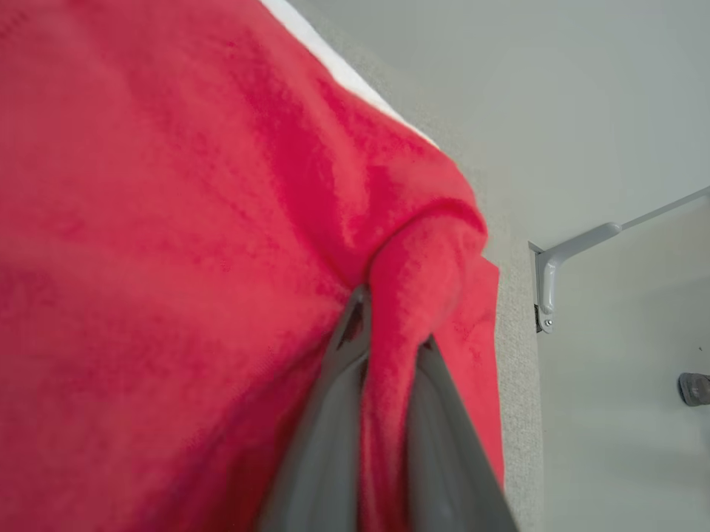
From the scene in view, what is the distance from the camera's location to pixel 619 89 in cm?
50.6

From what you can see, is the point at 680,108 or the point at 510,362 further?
the point at 680,108

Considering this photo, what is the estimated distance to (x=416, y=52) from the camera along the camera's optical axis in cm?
52.5

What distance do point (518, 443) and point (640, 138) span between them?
57.4 centimetres

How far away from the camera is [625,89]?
50.5 cm

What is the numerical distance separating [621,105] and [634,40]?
0.101 metres

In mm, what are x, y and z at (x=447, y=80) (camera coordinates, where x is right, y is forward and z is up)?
(142, 553, 286)

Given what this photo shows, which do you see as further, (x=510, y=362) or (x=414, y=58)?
(x=414, y=58)

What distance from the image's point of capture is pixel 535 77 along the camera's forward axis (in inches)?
20.49

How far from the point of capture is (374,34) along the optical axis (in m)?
0.515

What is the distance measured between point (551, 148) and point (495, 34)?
0.760 feet

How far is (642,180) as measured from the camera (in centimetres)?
63.2

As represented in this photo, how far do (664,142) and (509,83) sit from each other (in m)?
0.282

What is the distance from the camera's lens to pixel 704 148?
552 mm

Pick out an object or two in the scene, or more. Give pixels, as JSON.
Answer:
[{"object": "red garment", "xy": [117, 222]}]

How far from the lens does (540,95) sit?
542 millimetres

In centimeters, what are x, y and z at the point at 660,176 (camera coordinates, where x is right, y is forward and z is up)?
(54.3, 61.6, 15.9)
